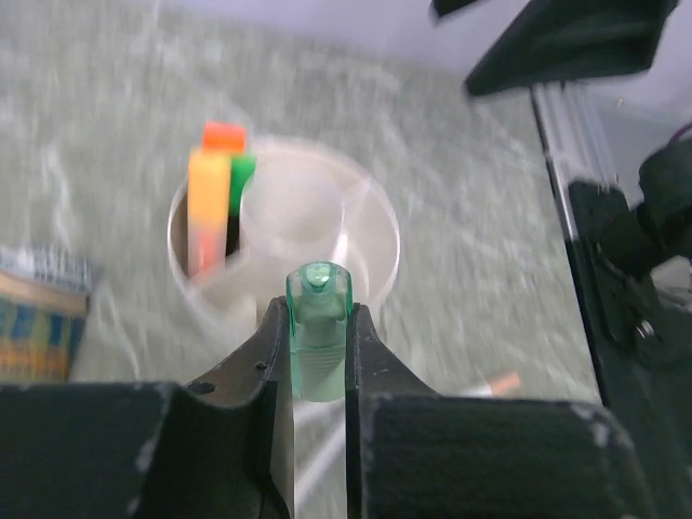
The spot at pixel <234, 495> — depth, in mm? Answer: The depth is 60 millimetres.
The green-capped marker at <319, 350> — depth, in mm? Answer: The depth is 136 millimetres.
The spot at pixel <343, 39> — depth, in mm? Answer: The depth is 545 millimetres.
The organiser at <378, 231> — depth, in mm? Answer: The depth is 309 millimetres.
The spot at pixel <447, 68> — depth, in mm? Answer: The depth is 578 millimetres.
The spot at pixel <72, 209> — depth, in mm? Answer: The depth is 353 millimetres.
